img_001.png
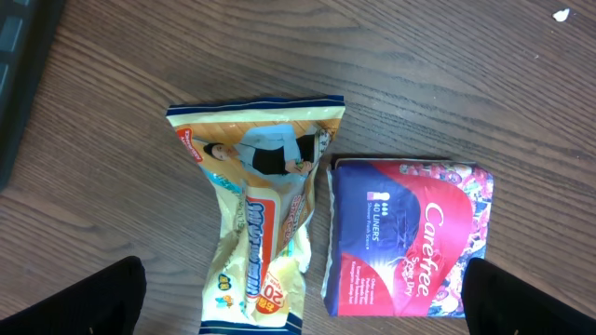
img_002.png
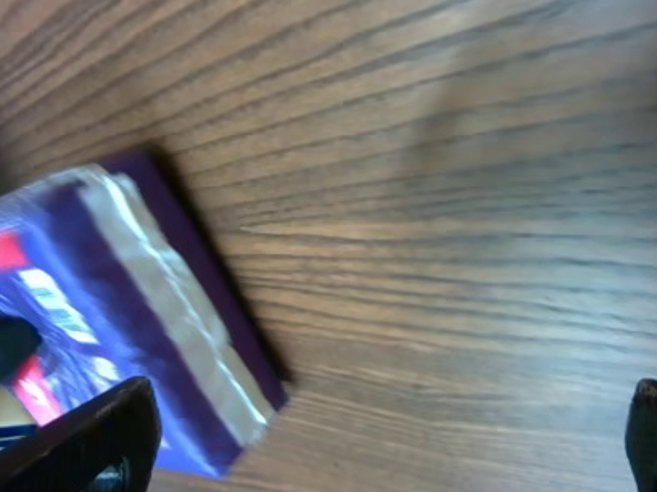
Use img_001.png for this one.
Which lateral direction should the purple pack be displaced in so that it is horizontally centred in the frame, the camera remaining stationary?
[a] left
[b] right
a
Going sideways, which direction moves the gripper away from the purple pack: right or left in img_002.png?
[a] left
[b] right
b
